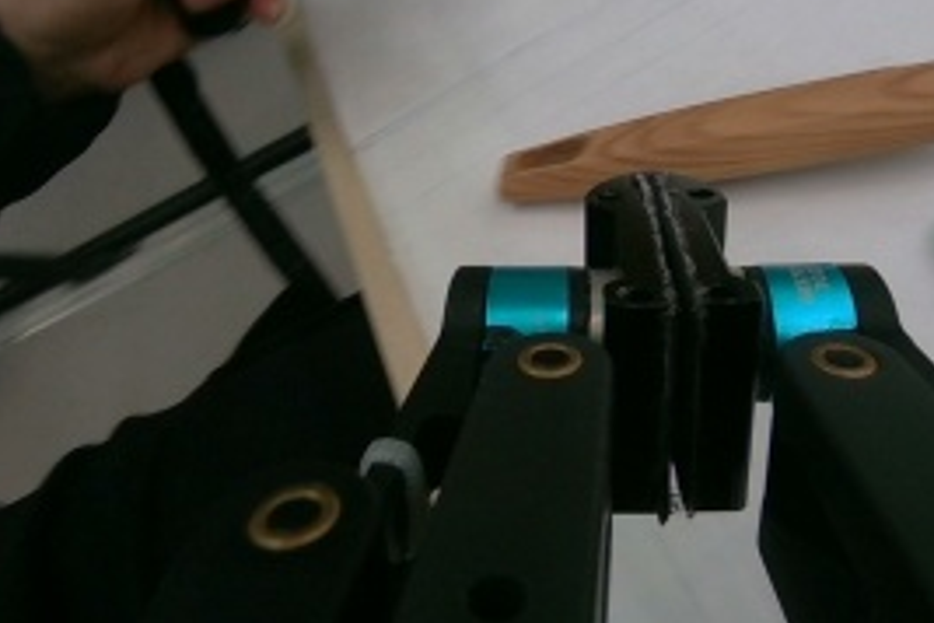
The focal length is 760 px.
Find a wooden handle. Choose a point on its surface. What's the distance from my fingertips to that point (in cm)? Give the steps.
Where the fingertips would meet: at (631, 252), depth ≈ 11.2 cm
Wooden handle: at (886, 110), depth ≈ 17.3 cm
Forward = object depth - fingertip depth = 17.3 - 11.2 = 6.1 cm
Right of the fingertips ≈ 6.3 cm
Down from the fingertips ≈ -2.9 cm
Straight-line distance = √(forward² + right² + down²) = √(6.1² + 6.3² + (-2.9)²) = 9.2 cm
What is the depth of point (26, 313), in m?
1.40
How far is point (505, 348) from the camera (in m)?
0.07
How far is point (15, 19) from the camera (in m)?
0.28
